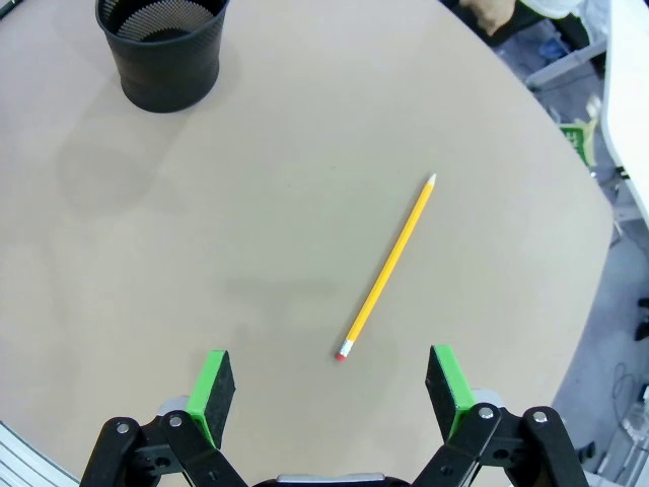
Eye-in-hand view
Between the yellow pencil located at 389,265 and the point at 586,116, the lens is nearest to the yellow pencil located at 389,265.
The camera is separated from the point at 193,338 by 25 centimetres.
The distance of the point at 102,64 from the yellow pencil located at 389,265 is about 30 centimetres.
